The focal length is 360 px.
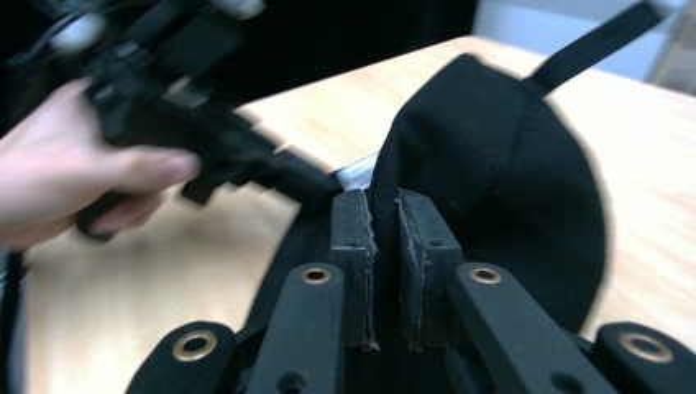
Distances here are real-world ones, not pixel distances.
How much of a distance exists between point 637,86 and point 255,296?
1.542 ft

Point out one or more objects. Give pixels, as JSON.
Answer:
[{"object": "cap", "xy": [499, 164]}]

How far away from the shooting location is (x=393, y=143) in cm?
12.5

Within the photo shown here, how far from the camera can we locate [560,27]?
1176 mm

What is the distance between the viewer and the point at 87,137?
16.5 centimetres

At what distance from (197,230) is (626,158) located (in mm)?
351

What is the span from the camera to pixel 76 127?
0.165 m

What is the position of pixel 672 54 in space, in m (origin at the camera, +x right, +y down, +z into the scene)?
(0.934, -0.407, 1.021)

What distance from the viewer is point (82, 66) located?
6.65 inches

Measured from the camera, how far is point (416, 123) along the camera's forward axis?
0.424ft

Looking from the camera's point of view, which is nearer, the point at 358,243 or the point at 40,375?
the point at 358,243

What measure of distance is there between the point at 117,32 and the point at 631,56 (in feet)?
4.507

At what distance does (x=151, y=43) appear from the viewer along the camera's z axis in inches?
6.62

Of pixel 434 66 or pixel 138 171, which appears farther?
pixel 434 66

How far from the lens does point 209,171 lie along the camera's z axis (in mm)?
183

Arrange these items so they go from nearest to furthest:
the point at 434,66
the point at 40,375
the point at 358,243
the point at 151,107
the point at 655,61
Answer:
1. the point at 358,243
2. the point at 151,107
3. the point at 40,375
4. the point at 434,66
5. the point at 655,61

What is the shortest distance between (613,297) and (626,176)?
0.131m

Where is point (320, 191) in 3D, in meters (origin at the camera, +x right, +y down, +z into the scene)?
(-0.016, -0.003, 0.217)
